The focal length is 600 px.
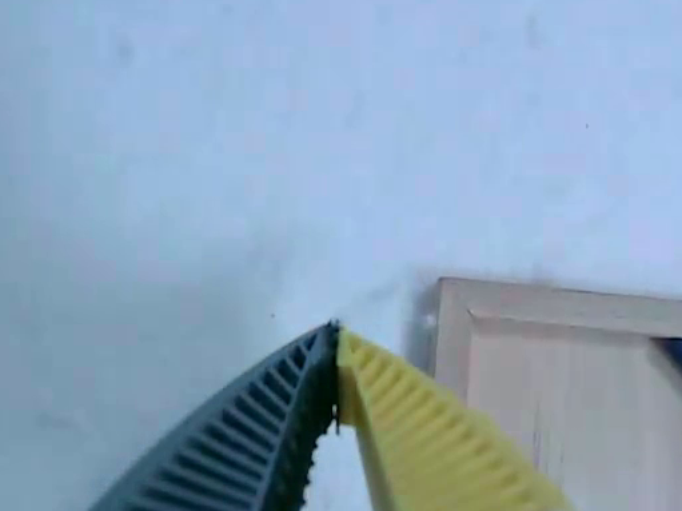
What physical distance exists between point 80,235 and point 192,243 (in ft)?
0.099

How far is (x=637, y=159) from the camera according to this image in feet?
0.560

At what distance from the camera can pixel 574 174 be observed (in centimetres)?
17.0

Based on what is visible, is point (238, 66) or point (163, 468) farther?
point (238, 66)

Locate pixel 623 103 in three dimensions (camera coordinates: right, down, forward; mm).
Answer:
(84, -45, 174)

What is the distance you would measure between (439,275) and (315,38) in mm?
79

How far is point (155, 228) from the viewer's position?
168 millimetres

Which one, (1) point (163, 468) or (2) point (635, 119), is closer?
(1) point (163, 468)

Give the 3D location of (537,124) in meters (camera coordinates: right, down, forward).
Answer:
(0.057, -0.038, 0.173)

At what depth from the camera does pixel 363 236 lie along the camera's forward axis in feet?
0.549

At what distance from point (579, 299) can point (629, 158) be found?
47 millimetres

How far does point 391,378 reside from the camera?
108mm

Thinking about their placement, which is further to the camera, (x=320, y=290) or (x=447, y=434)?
(x=320, y=290)

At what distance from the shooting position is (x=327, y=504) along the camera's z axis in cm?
15.5

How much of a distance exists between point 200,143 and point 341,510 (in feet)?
0.346

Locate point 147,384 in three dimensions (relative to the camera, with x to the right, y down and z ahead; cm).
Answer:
(-5.0, 3.4, 16.1)

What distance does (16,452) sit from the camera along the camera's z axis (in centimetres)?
15.8

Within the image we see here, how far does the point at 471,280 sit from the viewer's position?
0.157m

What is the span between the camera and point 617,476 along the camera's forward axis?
15.3 centimetres

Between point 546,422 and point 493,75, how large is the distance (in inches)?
3.91

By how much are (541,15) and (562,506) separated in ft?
0.491
